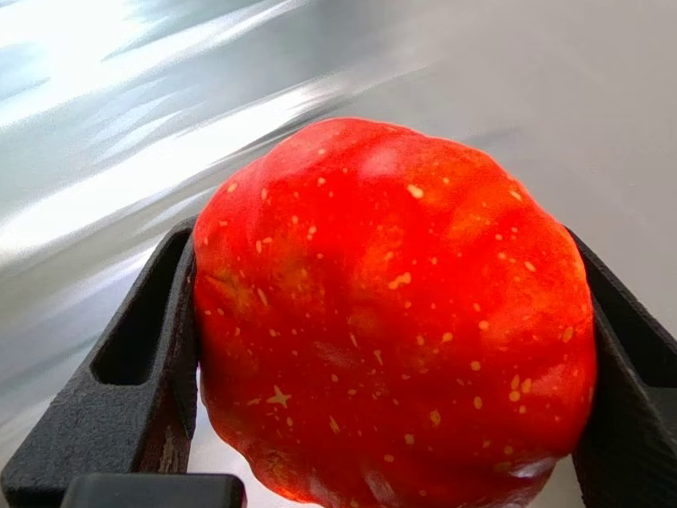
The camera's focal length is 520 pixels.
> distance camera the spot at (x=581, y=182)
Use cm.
Approx. 49.7 cm
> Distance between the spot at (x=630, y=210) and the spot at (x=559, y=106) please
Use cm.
Approx. 12.4 cm
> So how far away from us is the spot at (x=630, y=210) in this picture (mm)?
Approx. 485 mm
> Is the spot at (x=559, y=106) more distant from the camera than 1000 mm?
No
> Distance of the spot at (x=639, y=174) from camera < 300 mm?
No
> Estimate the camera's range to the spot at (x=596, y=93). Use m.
Approx. 0.533 m
